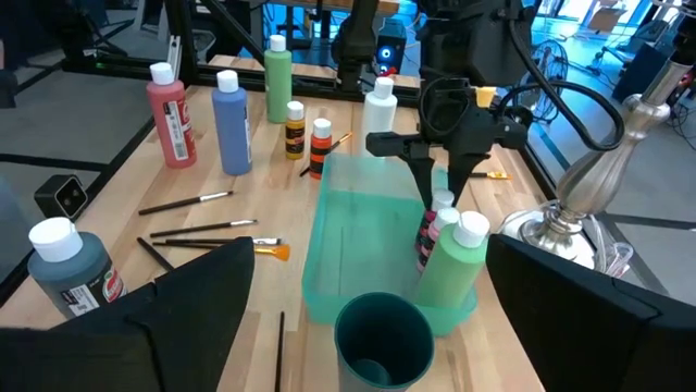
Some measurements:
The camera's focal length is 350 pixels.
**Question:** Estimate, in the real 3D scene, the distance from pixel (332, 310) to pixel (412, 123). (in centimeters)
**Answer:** 50.9

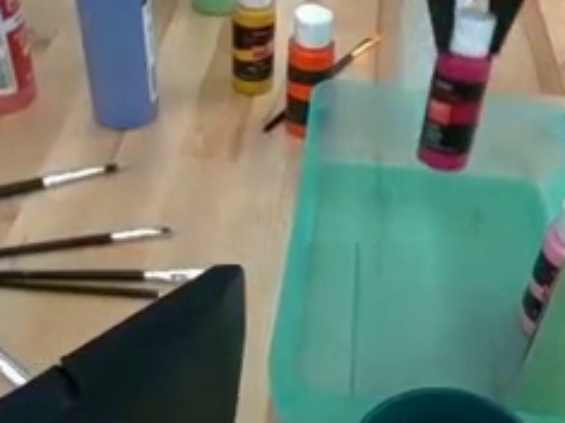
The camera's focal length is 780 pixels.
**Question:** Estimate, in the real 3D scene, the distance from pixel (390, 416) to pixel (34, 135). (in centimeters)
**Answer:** 37.7

